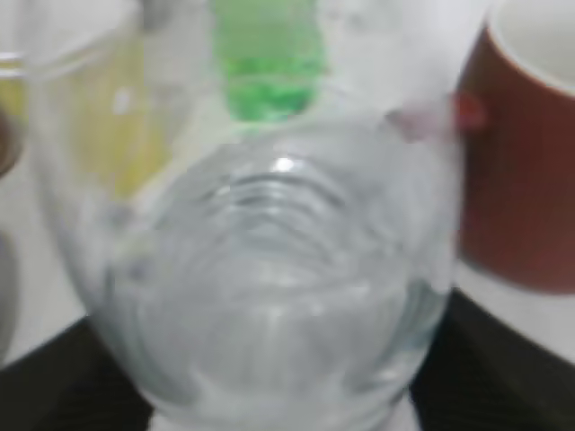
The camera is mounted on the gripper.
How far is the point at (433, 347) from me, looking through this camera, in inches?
Roughly 3.4 inches from the viewpoint.

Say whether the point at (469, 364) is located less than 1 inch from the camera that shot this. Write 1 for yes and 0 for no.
0

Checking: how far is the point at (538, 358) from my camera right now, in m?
It's about 0.074 metres away.

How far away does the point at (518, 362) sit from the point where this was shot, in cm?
I'd say 7.1 centimetres.

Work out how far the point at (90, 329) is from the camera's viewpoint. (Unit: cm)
Approximately 8.4 centimetres.

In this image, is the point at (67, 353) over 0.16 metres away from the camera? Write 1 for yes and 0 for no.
0

